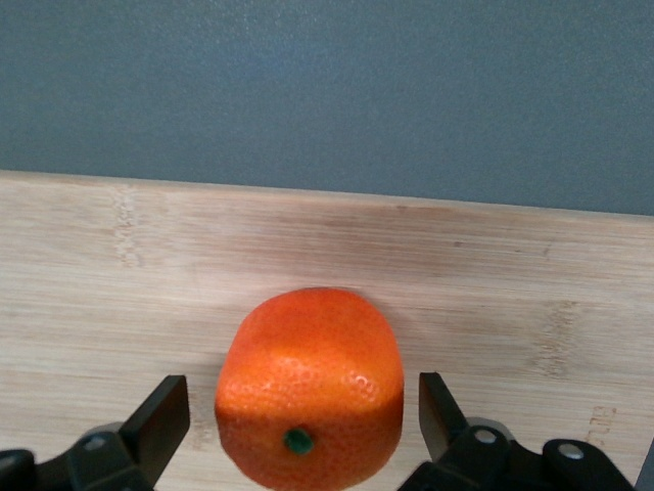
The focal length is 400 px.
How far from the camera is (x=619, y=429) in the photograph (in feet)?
0.592

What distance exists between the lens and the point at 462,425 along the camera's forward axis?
0.375ft

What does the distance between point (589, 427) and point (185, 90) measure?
0.230m

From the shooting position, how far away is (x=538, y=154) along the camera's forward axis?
15.9 cm

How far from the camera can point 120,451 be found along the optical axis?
0.331 ft

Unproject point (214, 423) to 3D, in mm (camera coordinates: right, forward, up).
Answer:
(-55, 188, -83)

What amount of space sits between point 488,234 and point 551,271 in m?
0.031

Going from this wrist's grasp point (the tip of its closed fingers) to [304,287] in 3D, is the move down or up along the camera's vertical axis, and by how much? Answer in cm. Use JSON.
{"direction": "up", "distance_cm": 4.6}

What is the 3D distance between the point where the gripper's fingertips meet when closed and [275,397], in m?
0.048

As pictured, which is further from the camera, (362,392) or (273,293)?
(273,293)

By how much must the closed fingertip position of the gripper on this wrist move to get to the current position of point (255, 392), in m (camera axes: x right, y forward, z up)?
(-0.012, -0.043, 0.018)

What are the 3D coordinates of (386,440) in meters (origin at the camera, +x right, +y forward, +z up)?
(0.019, 0.129, -0.062)

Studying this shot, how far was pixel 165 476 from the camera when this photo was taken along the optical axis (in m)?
0.200

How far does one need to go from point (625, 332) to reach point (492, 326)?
0.185 feet

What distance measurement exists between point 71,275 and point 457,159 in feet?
0.559

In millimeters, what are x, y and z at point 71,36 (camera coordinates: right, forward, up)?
(-101, 153, 83)

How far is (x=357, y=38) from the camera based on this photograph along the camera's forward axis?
5.89 inches

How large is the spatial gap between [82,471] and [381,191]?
133mm

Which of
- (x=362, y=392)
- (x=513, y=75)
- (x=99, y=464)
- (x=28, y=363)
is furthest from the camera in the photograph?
(x=28, y=363)

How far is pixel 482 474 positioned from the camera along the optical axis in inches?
3.50

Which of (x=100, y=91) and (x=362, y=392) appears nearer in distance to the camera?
(x=362, y=392)

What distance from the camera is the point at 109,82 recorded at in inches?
6.19

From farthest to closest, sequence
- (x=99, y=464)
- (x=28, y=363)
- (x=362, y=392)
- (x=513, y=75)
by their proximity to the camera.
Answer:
(x=28, y=363) → (x=513, y=75) → (x=362, y=392) → (x=99, y=464)

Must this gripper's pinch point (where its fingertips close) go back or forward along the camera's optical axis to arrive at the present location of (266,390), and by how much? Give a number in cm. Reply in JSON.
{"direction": "back", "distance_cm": 4.4}

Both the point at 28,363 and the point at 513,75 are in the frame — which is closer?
the point at 513,75

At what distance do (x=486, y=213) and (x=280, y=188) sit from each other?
84mm

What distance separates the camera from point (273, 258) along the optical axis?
0.163m
